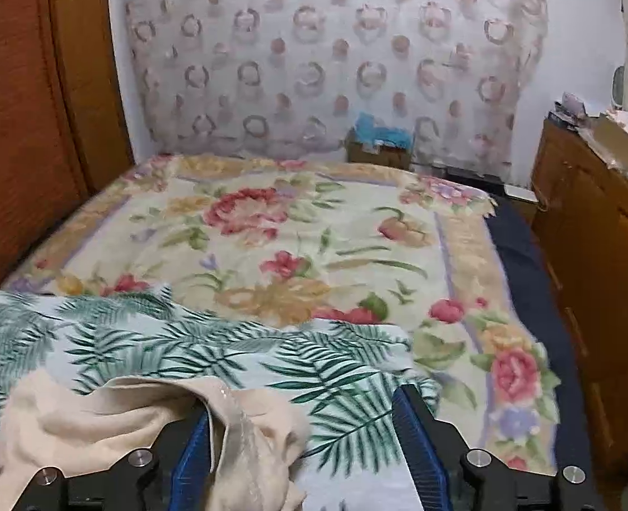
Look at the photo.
true distance the spot at column 352, row 228 to the spot at column 363, row 263	16 centimeters
the spot at column 363, row 263 distance from lens	86 centimeters
depth to the spot at column 297, row 194	114 centimeters
farther item, the spot at column 352, row 228 vs the spot at column 515, row 118	The spot at column 515, row 118
distance the spot at column 515, row 118 to the spot at column 16, row 358	211 centimeters
